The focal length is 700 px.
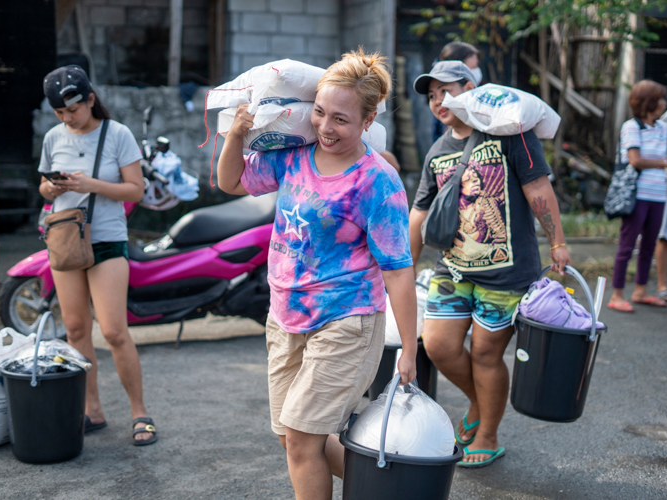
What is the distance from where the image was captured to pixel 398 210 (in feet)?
7.77

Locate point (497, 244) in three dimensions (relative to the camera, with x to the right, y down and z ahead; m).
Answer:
(0.77, -0.03, 3.25)

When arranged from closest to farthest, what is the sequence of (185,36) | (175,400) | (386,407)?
(386,407) → (175,400) → (185,36)

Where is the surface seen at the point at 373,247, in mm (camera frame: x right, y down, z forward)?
(136, -8, 2363)

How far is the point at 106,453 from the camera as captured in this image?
11.7 ft

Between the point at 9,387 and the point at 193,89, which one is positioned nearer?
the point at 9,387

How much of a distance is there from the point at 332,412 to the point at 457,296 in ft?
3.91

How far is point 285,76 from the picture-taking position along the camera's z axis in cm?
235

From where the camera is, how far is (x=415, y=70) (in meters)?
11.7

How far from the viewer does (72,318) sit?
3.68 metres

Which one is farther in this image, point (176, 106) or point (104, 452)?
point (176, 106)

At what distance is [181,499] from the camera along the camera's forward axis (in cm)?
313

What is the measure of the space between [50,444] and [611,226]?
8.14 metres

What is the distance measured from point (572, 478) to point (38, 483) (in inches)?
99.0

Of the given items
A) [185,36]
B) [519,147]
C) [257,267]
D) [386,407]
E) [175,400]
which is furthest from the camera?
[185,36]

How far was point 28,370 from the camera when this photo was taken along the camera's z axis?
3379 millimetres

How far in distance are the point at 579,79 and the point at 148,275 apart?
9591 millimetres

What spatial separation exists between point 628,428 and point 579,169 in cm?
815

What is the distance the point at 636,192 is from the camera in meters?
6.16

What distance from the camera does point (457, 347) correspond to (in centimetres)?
337

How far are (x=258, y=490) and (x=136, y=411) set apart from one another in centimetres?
93

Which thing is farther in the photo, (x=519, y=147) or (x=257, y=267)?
(x=257, y=267)

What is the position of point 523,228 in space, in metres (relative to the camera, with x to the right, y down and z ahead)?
(0.90, -0.10, 3.28)
